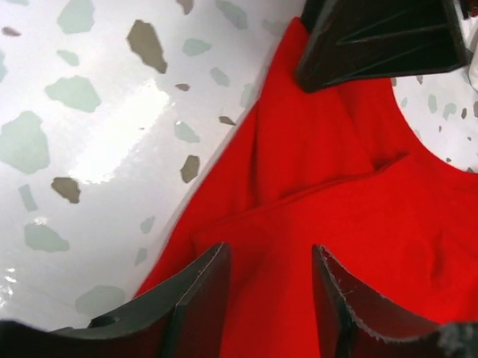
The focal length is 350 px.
### For alignment with the red cloth at 328,167, what lateral step should the arm take in millimetres? No need to be exact.
31 mm to the right.

### After going 90 mm forward, am I still short of the red cloth at 328,167?
no

